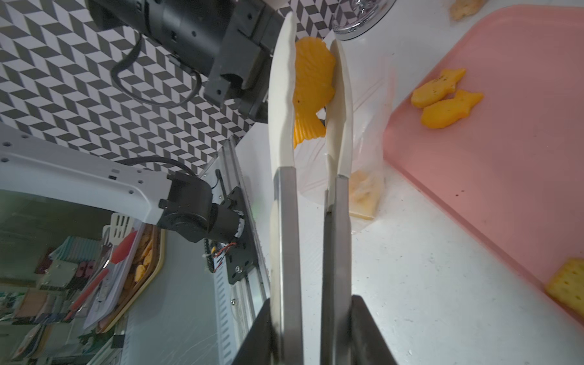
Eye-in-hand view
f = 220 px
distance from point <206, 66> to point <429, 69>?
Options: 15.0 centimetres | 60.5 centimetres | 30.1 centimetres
30.1 centimetres
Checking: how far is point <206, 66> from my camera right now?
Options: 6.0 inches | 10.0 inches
6.0 inches
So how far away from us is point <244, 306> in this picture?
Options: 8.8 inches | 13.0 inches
13.0 inches
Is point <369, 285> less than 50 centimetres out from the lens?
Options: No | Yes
Yes
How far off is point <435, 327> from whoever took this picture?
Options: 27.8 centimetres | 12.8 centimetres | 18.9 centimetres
18.9 centimetres
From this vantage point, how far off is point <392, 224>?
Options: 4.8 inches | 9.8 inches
9.8 inches
